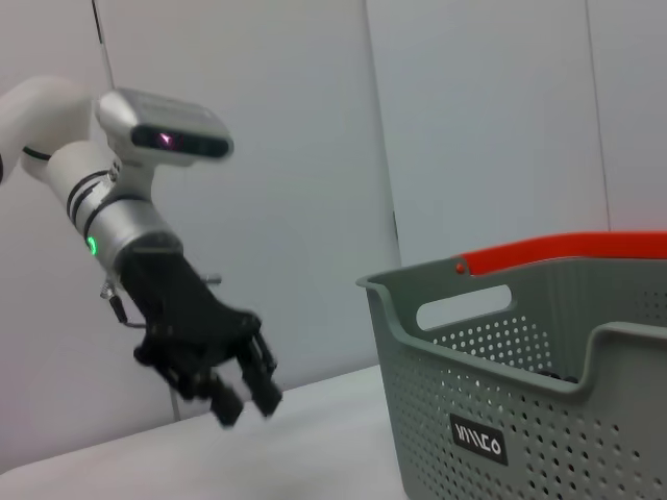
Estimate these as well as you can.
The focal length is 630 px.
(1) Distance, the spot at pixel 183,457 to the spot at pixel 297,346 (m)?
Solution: 0.264
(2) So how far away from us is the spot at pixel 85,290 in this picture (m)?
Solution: 0.852
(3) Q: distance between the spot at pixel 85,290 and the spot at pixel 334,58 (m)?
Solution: 0.481
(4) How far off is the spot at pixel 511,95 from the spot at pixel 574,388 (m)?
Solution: 0.471
